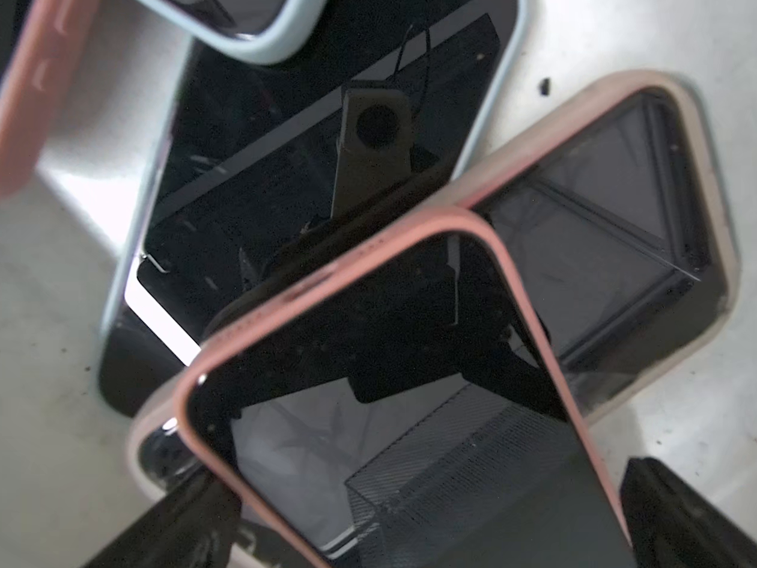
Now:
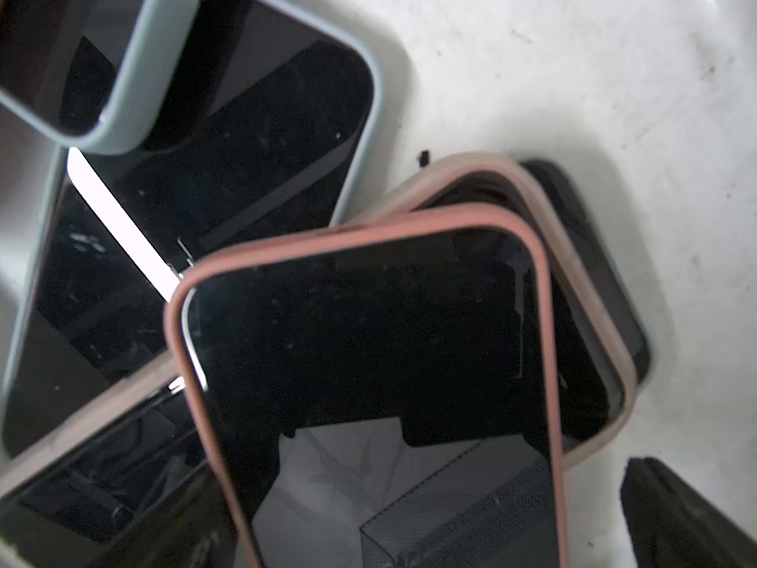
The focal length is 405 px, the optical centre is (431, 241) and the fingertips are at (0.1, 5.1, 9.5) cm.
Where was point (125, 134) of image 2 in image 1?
[287, 43]
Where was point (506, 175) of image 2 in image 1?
[670, 90]
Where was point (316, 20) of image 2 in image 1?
out of view
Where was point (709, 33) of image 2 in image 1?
out of view
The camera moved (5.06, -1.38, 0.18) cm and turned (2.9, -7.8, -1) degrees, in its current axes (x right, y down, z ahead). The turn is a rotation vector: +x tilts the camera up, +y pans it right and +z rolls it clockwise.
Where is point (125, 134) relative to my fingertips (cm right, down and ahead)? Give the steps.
Match in image 1: (287, 43)
Lens distortion: small
Corrected for the turn = (287, 43) rotated by (-2.9, 7.8, 1) degrees = (352, 73)
Shift in x = 352 - 125 = 227 px
Pixels from centre = 352 - 431 = -79 px
Depth = (focal length * move right - pixels from centre * move ahead) / shift = (405 * 5.06 - (-79) * 0.18) / 227 = (2049.3 - (-14.22)) / 227 = 2063.52 / 227 = 9.1 cm
Right of the camera ≈ -6.9 cm
Down from the camera ≈ -2.2 cm
From the fingertips = (right, down, depth) - fingertips = (-6.9, -2.2, 9.1) - (0.1, 5.1, 9.5) = (-7.0, -7.3, -0.4) cm
Between the fingers? no
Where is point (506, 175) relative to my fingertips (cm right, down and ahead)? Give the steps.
Match in image 1: (670, 90)
Lens distortion: small
Corrected for the turn = (670, 90) rotated by (-2.9, 7.8, 1) degrees = (749, 105)
Shift in x = 749 - 506 = 243 px
Pixels from centre = 749 - 431 = 318 px
Depth = (focal length * move right - pixels from centre * move ahead) / shift = (405 * 5.06 - 318 * 0.18) / 243 = (2049.3 - 57.24) / 243 = 1992.06 / 243 = 8.2 cm
Right of the camera = (x - centre x) * depth / focal length = (506 - 431) * 8.2 / 405 = 1.5 cm
Down from the camera = (y - centre y) * depth / focal length = (175 - 241) * 8.2 / 405 = -1.3 cm
From the fingertips = (right, down, depth) - fingertips = (1.5, -1.3, 8.2) - (0.1, 5.1, 9.5) = (1.4, -6.4, -1.3) cm
Between the fingers? no
